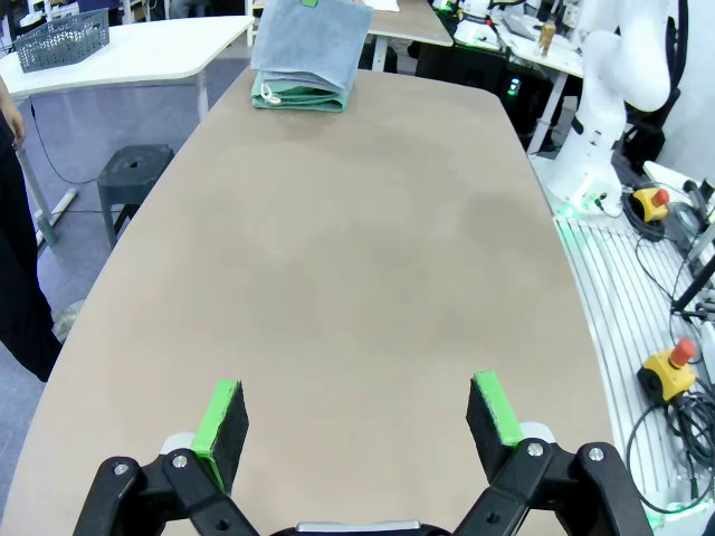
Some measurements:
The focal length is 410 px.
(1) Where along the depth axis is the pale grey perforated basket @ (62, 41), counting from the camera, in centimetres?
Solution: 85.3 cm.
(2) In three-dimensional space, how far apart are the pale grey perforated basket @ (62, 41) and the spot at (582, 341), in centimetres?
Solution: 148.0 cm.
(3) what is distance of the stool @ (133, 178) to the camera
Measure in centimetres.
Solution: 128.0 cm.
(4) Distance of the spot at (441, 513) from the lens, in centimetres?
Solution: 29.9 cm.
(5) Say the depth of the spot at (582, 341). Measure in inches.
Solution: 16.9 in.
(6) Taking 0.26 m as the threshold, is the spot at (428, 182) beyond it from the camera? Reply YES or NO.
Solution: YES.
